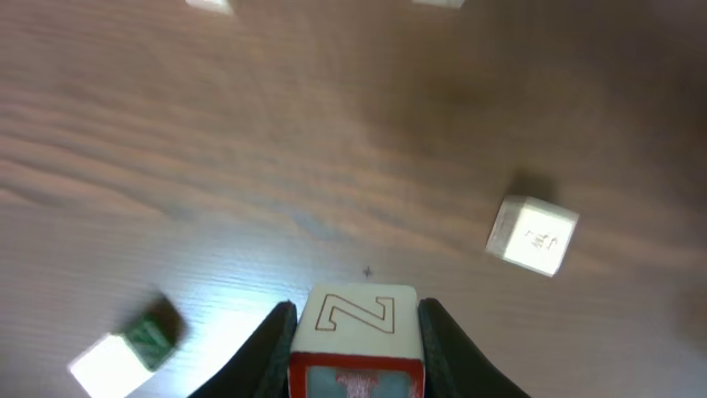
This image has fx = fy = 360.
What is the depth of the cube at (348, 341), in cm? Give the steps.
Physical size ≈ 2.8 cm
Opposite edges: (293, 341), (421, 341)
Size in the image = 421 - 293 = 128 px
Distance from the camera = focal length × physical size / size in the image = 360 × 2.8 / 128 = 7.9 cm
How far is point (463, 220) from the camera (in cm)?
21.4
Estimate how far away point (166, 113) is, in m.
0.212
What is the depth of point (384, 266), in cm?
21.5
